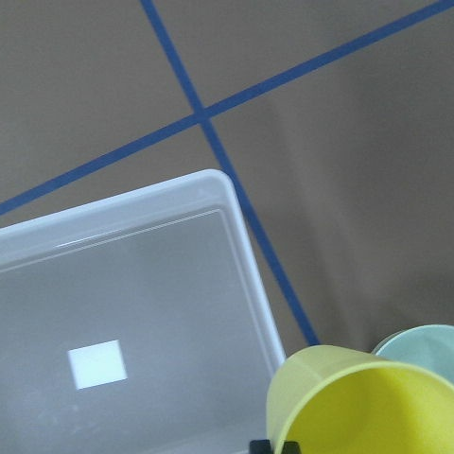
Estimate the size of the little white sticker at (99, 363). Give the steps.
Physical size ≈ 4.5 cm
Edges: (72, 370), (122, 359)
Size in the image = √((122 - 72)² + (370 - 359)²) = 51 px
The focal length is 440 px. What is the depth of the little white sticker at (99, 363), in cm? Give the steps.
Distance from the camera = focal length · physical size / size in the image = 440 · 4.5 / 51 = 38.8 cm
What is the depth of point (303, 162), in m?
0.383
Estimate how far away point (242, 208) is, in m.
0.383
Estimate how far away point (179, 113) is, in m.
0.389
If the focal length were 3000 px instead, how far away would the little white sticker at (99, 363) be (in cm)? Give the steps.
Distance from the camera = focal length · physical size / size in the image = 3000 · 4.5 / 51 = 264.7 cm
